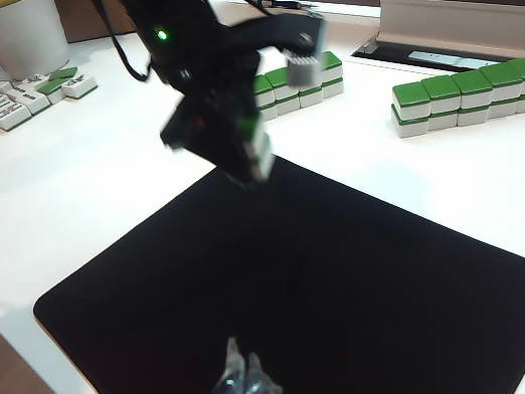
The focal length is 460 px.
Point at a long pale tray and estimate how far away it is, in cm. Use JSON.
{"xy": [493, 28], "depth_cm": 63.7}
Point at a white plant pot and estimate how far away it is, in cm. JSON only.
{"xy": [23, 28], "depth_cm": 76.0}
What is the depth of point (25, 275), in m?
0.457
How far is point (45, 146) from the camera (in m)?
0.648
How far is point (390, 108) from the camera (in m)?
0.576
